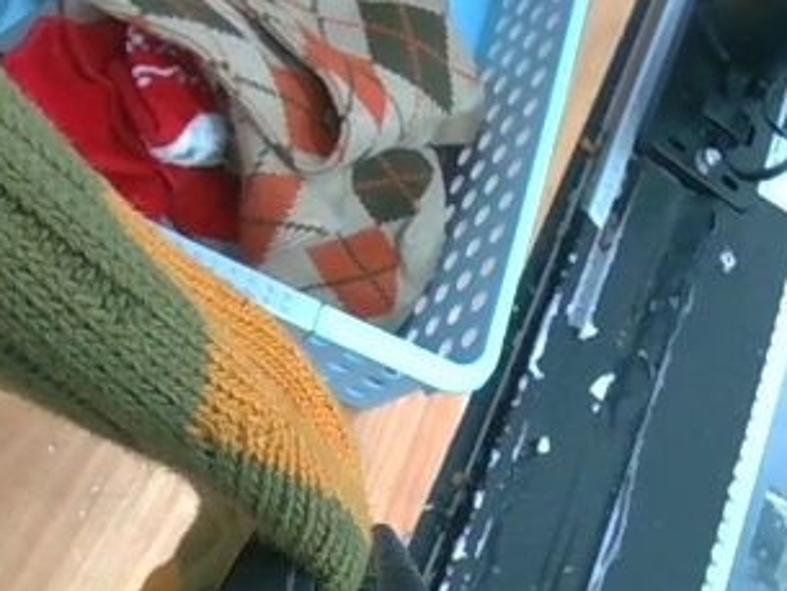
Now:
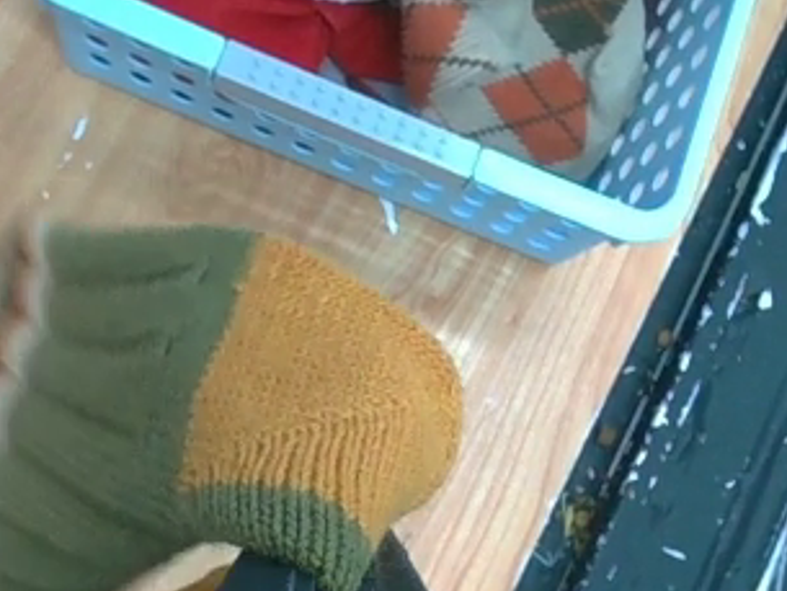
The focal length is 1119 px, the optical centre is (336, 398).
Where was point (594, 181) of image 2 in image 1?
[404, 336]
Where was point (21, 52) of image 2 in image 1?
out of view
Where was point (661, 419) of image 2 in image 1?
[460, 552]
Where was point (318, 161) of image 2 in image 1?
hidden
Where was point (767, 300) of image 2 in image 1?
[545, 445]
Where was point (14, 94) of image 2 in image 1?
out of view
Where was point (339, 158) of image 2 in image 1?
hidden
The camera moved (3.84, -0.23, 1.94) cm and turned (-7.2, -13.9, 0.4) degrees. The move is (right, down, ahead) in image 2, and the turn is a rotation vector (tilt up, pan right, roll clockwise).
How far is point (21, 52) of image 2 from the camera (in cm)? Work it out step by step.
In image 1: out of view, so can't triangulate
Estimated depth ≈ 38.8 cm
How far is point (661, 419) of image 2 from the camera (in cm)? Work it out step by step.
In image 1: (460, 552)
Lens distortion: small
With the camera's turn undone = (460, 552) rotated by (7.2, 13.9, -0.4) degrees = (747, 413)
Shift in x = 747 - 661 = 86 px
Pixels from centre = 747 - 336 = 411 px
Depth = (focal length · move right - pixels from centre · move ahead) / shift = (1119 · 3.84 - 411 · 1.94) / 86 = (4296.96 - 797.34) / 86 = 3499.62 / 86 = 40.7 cm
